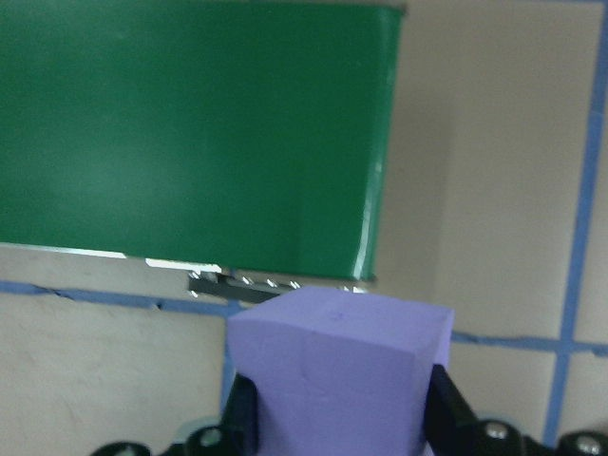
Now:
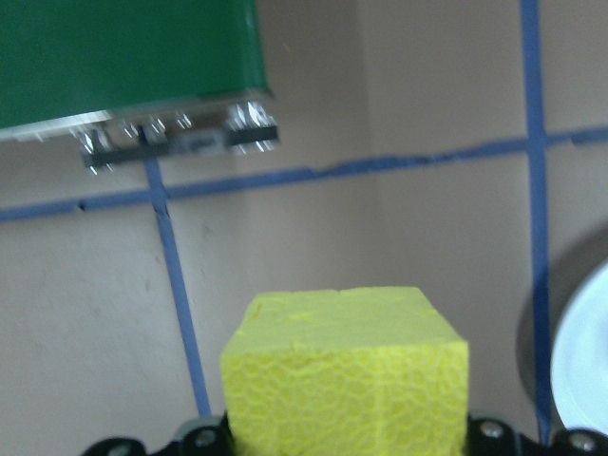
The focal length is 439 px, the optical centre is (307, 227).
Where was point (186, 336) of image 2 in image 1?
hidden
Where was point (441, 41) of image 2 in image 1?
[504, 249]
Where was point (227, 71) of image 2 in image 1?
[346, 261]
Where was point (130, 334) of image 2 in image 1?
[169, 427]
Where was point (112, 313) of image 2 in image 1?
[157, 404]
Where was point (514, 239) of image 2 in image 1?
[531, 420]
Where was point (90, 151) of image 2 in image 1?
[196, 277]
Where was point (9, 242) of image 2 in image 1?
[80, 319]
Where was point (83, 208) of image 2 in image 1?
[160, 307]
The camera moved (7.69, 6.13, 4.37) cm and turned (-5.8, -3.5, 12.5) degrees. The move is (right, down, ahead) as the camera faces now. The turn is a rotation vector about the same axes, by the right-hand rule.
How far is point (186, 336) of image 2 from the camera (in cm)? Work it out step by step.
In image 1: hidden, so can't triangulate
Estimated depth ≈ 32.4 cm
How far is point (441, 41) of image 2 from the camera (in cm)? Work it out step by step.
In image 1: (504, 249)
Lens distortion: small
Corrected for the turn = (504, 249) rotated by (5.8, 3.5, -12.5) degrees = (533, 157)
Shift in y = 157 − 41 = 116 px
Pixels from centre = 157 − 227 = -70 px
Depth = (focal length × move down − pixels from centre × move ahead) / shift = (439 × 6.13 − (-70) × 4.37) / 116 = (2691.07 − (-305.9)) / 116 = 2996.97 / 116 = 25.8 cm
